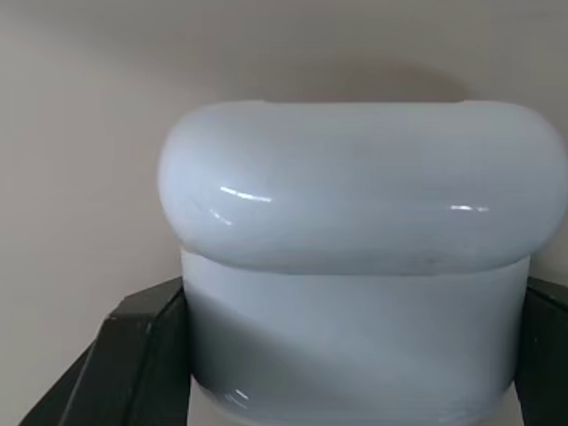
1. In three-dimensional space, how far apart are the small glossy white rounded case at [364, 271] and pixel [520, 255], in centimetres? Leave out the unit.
2.0
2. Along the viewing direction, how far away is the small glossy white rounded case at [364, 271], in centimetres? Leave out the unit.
7.8
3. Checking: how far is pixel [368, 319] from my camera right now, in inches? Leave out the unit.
3.2
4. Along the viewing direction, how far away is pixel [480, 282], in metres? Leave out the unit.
0.080
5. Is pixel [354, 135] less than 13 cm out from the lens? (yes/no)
yes
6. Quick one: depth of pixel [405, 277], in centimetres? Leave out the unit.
8.1
